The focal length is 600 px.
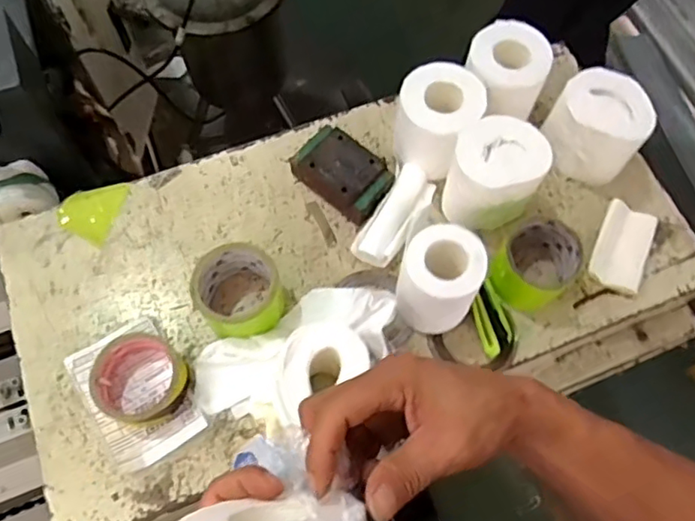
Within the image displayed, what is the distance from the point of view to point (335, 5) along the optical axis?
8.648ft

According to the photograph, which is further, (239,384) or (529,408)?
(239,384)

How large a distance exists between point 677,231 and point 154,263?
0.620 m

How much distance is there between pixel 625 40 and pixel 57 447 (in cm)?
172.0

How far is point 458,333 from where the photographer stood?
668 millimetres

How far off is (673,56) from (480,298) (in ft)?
4.614

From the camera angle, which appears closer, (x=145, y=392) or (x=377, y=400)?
(x=377, y=400)

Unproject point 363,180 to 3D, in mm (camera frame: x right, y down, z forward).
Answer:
(19, -92, 686)

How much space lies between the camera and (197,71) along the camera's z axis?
1423 mm

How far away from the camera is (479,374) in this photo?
13.80 inches

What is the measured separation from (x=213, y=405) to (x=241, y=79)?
1.030 m

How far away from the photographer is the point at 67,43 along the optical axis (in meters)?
1.106

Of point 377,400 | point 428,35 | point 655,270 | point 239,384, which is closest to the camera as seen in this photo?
point 377,400

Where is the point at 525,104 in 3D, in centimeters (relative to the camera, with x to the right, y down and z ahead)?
(21.0, -18.4, 70.2)

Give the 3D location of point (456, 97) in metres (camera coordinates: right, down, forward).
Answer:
(0.123, -0.183, 0.668)

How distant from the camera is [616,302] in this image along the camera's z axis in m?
0.680

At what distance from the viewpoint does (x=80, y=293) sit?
2.230ft

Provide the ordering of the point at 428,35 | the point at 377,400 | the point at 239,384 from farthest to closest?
the point at 428,35 → the point at 239,384 → the point at 377,400

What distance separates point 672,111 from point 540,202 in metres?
1.239

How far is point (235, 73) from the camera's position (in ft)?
4.672

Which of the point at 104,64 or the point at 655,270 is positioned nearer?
the point at 655,270

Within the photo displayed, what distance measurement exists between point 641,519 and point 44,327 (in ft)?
1.982

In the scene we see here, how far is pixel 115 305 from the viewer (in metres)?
0.676
